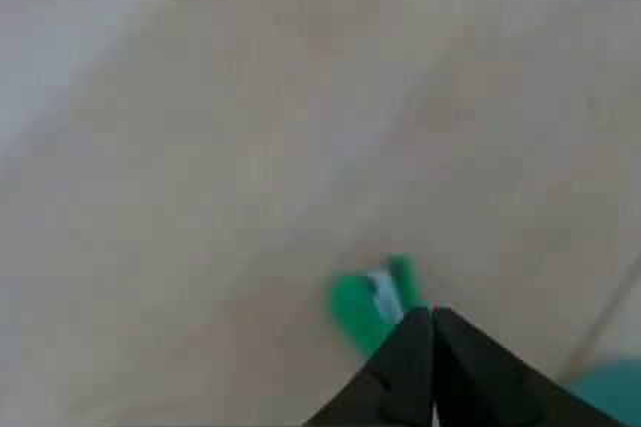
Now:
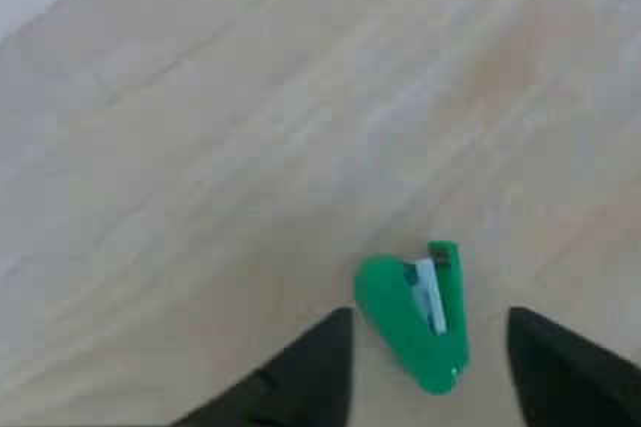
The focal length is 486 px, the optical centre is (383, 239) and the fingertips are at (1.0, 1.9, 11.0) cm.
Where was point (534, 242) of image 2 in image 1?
[479, 242]
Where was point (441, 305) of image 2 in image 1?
[400, 308]
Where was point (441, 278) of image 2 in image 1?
[399, 286]
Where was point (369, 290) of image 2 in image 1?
[342, 305]
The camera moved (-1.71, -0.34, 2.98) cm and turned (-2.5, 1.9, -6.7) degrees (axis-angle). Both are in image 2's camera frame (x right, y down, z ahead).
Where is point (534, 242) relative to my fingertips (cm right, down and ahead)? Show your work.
In image 1: (479, 242)
Lens distortion: small
With the camera's turn undone = (479, 242) rotated by (2.5, -1.9, 6.7) degrees = (463, 231)
Disparity in x = 463 - 534 = -71 px
Pixels from centre = 463 - 383 = 80 px
Depth = (focal length * move right - pixels from centre * move ahead) / disparity = (486 * (-1.71) - 80 * 2.98) / (-71) = (-831.06 - 238.4) / (-71) = -1069.46 / (-71) = 15.1 cm
Right of the camera = (x - centre x) * depth / focal length = (534 - 383) * 15.1 / 486 = 4.7 cm
Down from the camera = (y - centre y) * depth / focal length = (242 - 239) * 15.1 / 486 = 0.1 cm
From the fingertips = (right, down, depth) - fingertips = (4.7, 0.1, 15.1) - (1.0, 1.9, 11.0) = (3.7, -1.8, 4.1) cm
Between the fingers? no
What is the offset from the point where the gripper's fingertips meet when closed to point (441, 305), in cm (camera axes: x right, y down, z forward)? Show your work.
In image 1: (400, 308)
Lens distortion: small
With the camera's turn undone = (400, 308) rotated by (2.5, -1.9, 6.7) degrees = (377, 287)
Disparity in x = 377 - 441 = -64 px
Pixels from centre = 377 - 383 = -6 px
Depth = (focal length * move right - pixels from centre * move ahead) / disparity = (486 * (-1.71) - (-6) * 2.98) / (-64) = (-831.06 - (-17.88)) / (-64) = -813.18 / (-64) = 12.7 cm
Right of the camera = (x - centre x) * depth / focal length = (441 - 383) * 12.7 / 486 = 1.5 cm
Down from the camera = (y - centre y) * depth / focal length = (305 - 239) * 12.7 / 486 = 1.7 cm
From the fingertips = (right, down, depth) - fingertips = (1.5, 1.7, 12.7) - (1.0, 1.9, 11.0) = (0.5, -0.2, 1.7) cm
Between the fingers? no
